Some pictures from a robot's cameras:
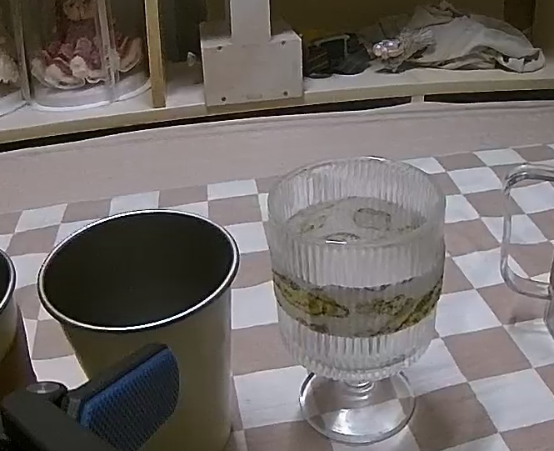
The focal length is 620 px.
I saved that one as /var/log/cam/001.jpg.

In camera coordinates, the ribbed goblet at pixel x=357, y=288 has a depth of 22.7cm.
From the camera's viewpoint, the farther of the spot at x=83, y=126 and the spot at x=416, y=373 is the spot at x=83, y=126.
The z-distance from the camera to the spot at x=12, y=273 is 24.3cm.
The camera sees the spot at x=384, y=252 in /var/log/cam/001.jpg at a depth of 22.3cm.
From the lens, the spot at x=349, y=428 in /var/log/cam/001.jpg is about 28.8cm away.
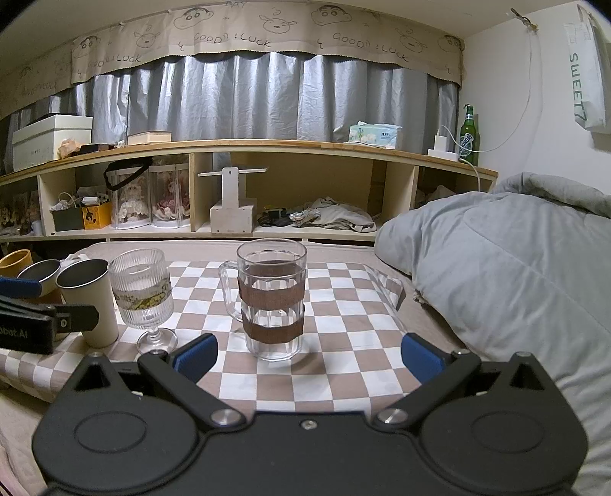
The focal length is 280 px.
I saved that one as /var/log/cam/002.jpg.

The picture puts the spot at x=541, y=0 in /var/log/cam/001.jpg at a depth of 100.3cm.
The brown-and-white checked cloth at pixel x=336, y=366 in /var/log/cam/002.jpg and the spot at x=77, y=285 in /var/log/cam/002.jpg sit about 36.0cm from each other.
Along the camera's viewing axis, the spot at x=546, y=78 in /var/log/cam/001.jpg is 84.6cm out.
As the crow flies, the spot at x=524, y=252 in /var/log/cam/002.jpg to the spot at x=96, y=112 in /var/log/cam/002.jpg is 151.6cm.
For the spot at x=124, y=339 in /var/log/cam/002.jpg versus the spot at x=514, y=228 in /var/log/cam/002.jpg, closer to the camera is the spot at x=124, y=339 in /var/log/cam/002.jpg.
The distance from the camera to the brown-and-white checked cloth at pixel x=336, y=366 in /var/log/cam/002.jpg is 31.5cm.
